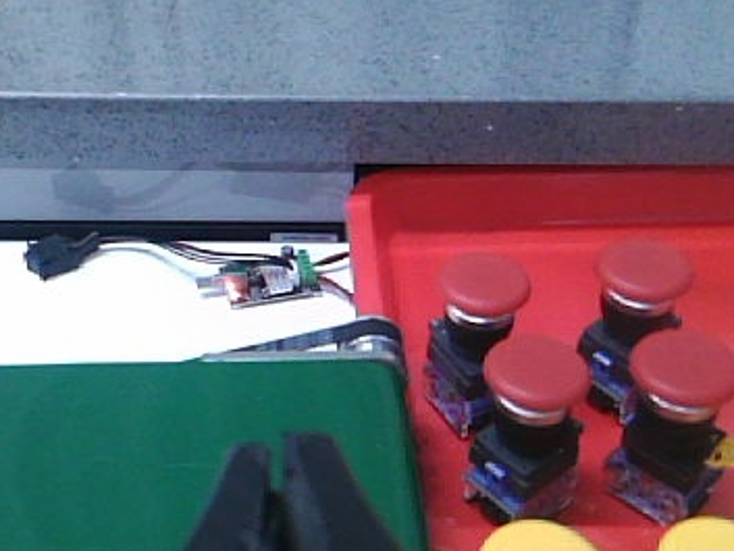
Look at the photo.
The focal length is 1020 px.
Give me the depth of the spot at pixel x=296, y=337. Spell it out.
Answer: four hundred fourteen millimetres
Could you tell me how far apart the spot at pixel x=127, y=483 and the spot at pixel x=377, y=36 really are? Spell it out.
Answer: three hundred twenty-three millimetres
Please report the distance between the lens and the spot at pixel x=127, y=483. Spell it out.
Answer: three hundred forty-two millimetres
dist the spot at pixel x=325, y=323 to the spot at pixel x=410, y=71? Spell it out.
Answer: one hundred forty millimetres
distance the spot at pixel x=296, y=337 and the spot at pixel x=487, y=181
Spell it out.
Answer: one hundred eighty-eight millimetres
